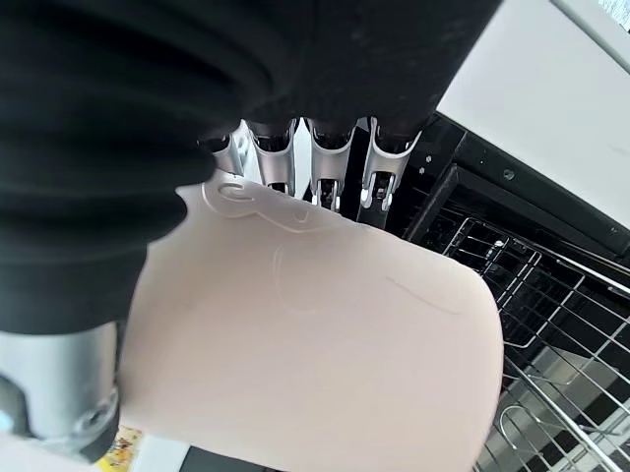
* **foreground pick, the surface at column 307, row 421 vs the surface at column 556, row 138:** surface at column 307, row 421
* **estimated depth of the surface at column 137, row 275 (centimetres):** 6.6
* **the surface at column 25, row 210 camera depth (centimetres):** 4.5
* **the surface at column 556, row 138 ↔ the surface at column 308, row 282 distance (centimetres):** 29.0
